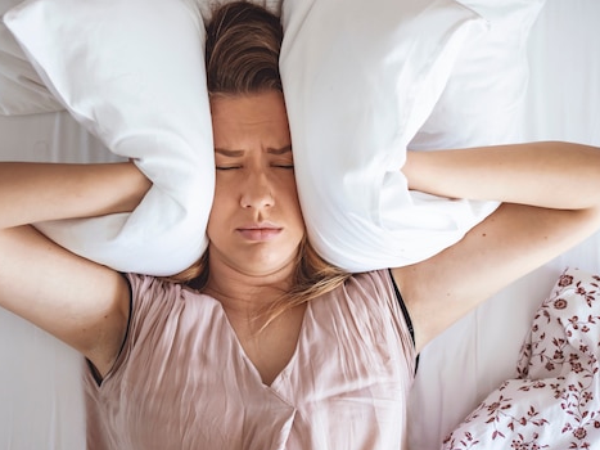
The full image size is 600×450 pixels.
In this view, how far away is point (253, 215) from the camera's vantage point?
1.08 metres

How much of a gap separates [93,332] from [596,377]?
2.81ft

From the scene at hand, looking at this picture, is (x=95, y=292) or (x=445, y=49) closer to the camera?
(x=445, y=49)

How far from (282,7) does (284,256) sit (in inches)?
16.6

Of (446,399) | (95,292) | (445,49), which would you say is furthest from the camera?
(446,399)

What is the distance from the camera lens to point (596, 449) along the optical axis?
1309 millimetres

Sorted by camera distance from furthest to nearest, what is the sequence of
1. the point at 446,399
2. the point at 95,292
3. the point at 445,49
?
1. the point at 446,399
2. the point at 95,292
3. the point at 445,49

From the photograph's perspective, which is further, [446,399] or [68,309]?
[446,399]

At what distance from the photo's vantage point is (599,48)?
1.50 metres

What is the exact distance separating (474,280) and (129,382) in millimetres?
590

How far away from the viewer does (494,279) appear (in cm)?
128

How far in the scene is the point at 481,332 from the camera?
4.68 ft

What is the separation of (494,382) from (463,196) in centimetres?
44

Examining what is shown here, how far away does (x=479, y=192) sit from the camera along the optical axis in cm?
116

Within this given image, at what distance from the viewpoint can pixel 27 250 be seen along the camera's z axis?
3.69 feet

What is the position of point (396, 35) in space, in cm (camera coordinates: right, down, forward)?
(13, -26, 102)

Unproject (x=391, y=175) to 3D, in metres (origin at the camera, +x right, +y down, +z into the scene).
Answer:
(0.13, -0.07, 1.06)

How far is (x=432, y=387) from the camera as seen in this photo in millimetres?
1414

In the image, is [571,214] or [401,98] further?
[571,214]

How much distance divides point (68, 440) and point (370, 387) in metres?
0.56

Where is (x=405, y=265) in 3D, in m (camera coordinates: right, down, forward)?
(0.17, 0.07, 1.27)

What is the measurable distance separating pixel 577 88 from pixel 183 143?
0.84 meters

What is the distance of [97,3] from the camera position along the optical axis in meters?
1.04
